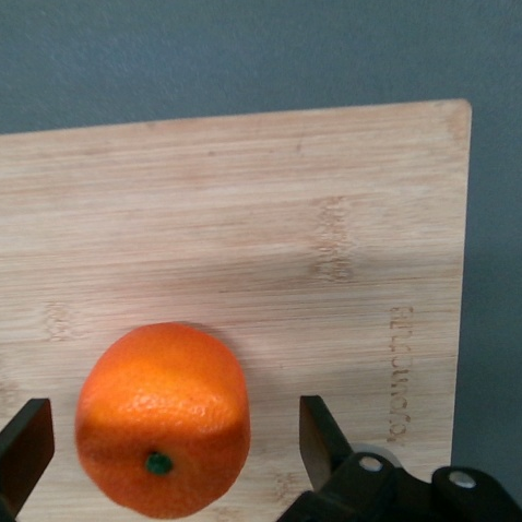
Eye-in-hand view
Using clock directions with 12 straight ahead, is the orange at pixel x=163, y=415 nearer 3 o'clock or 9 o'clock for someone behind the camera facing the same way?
9 o'clock
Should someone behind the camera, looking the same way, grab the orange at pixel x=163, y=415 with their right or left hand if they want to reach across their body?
right
